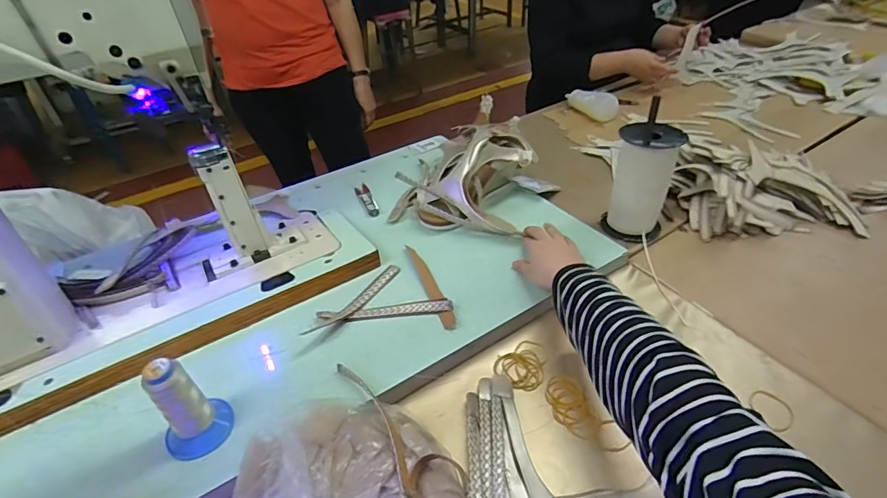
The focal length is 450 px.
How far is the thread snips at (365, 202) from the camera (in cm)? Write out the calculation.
Opposite edges: (360, 186), (376, 217)
Actual size ~ 6.5 cm
Apparent size = sqrt((376 - 360)**2 + (217 - 186)**2) = 35 px
Distance = focal length * actual size / apparent size = 450 * 6.5 / 35 = 83.6 cm
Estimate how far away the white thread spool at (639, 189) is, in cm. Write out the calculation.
Opposite edges: (656, 123), (631, 242)
Actual size ~ 19.8 cm
Apparent size = sqrt((656 - 631)**2 + (242 - 123)**2) = 122 px
Distance = focal length * actual size / apparent size = 450 * 19.8 / 122 = 73.0 cm
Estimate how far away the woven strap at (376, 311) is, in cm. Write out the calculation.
Opposite edges: (317, 318), (452, 305)
Actual size ~ 18.5 cm
Apparent size = sqrt((452 - 317)**2 + (318 - 305)**2) = 136 px
Distance = focal length * actual size / apparent size = 450 * 18.5 / 136 = 61.2 cm
